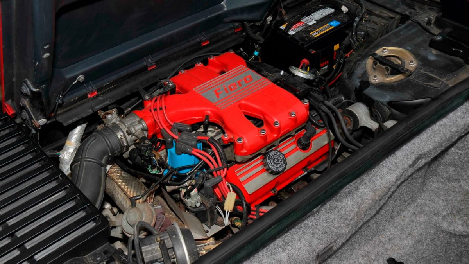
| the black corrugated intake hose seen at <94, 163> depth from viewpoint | 1.81 meters. |
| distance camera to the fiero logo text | 1.92 meters. |
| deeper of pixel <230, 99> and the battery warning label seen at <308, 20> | The battery warning label seen at <308, 20>. |
